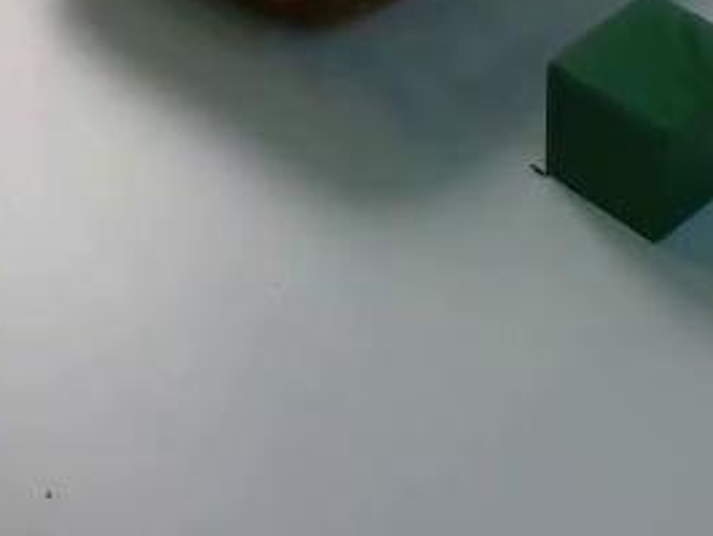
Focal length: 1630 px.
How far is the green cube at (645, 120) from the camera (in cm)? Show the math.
True size ≈ 6.6 cm
Edge pixels: (594, 200), (709, 24)
Size in pixels = √((709 − 594)² + (200 − 24)²) = 210 px
Depth = focal length × true size ÷ size in pixels = 1630 × 6.6 ÷ 210 = 51.2 cm
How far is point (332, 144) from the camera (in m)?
0.562
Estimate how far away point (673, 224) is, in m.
0.526
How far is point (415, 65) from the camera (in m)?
0.588
